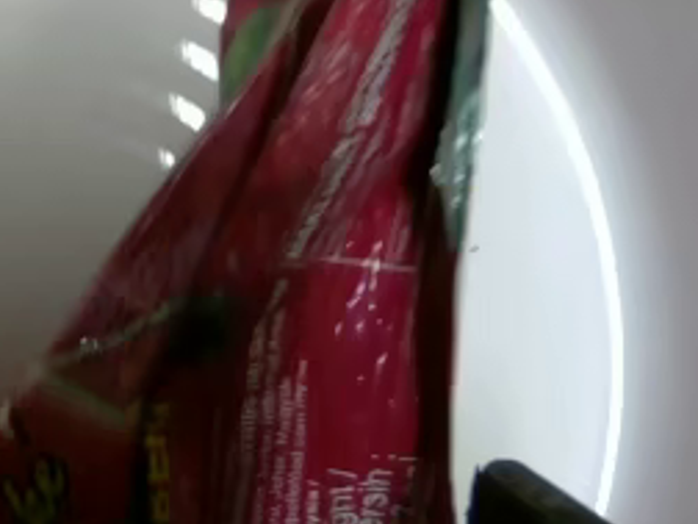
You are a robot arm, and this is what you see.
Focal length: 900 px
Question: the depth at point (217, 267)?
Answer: ~8.5 cm

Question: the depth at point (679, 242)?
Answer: ~12.7 cm

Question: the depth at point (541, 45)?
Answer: ~12.6 cm

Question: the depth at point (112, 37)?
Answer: ~11.5 cm

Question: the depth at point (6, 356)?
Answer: ~11.3 cm

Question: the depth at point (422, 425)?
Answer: ~8.9 cm

